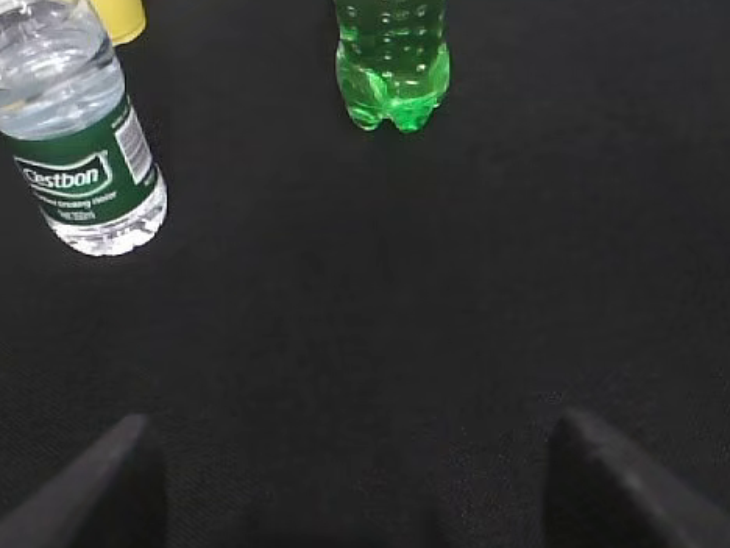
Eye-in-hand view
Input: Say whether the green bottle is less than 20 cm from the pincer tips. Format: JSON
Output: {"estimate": false}
